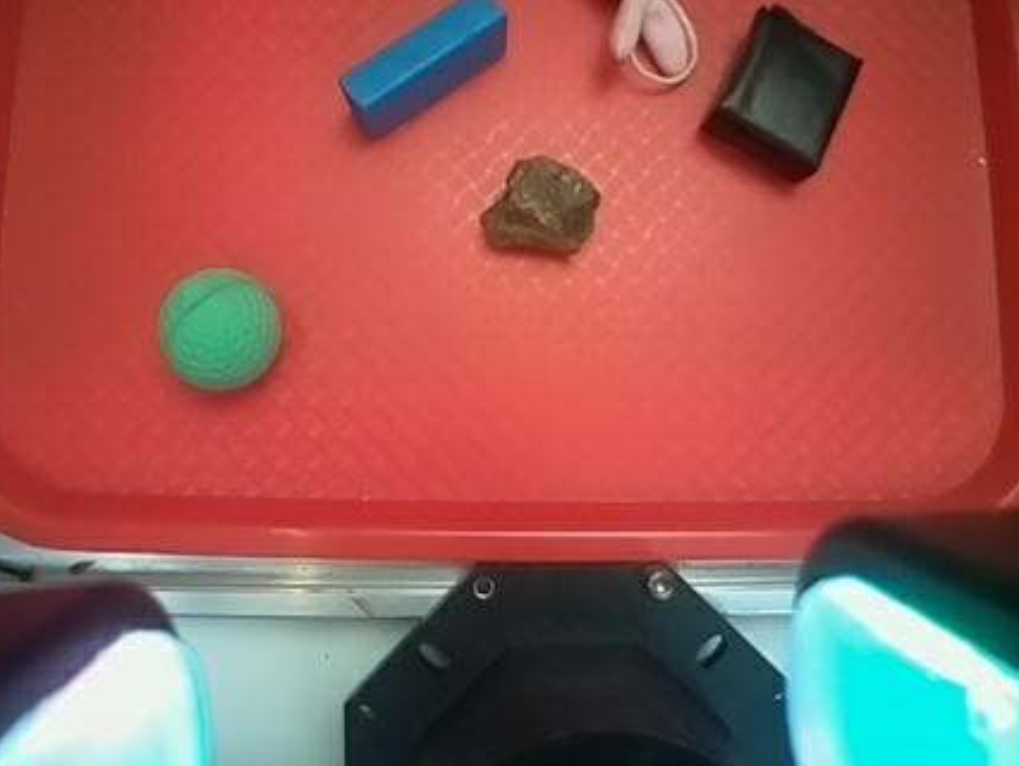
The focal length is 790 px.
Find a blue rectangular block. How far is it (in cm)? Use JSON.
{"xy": [422, 63], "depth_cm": 26.3}
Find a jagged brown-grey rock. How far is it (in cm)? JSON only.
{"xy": [539, 204], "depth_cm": 26.1}
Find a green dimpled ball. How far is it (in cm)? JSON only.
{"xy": [221, 329], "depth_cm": 25.0}
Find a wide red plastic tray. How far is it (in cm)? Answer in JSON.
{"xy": [496, 441], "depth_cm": 28.0}
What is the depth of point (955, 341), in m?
0.28
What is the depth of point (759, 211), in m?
0.29
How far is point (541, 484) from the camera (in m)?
0.28
